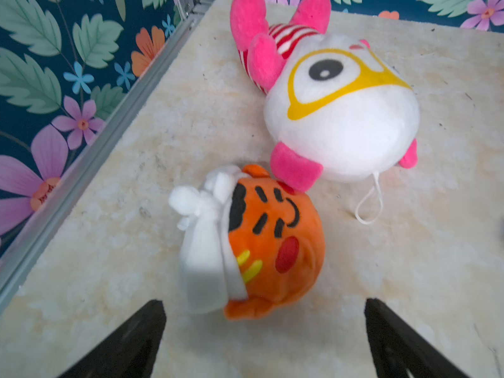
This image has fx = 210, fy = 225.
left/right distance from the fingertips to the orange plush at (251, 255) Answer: It's 0.4 inches to the left.
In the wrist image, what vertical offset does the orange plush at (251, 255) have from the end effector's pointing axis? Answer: Shift 0.2 inches up to line up.
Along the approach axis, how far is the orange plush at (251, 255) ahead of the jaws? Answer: 1.0 inches forward.
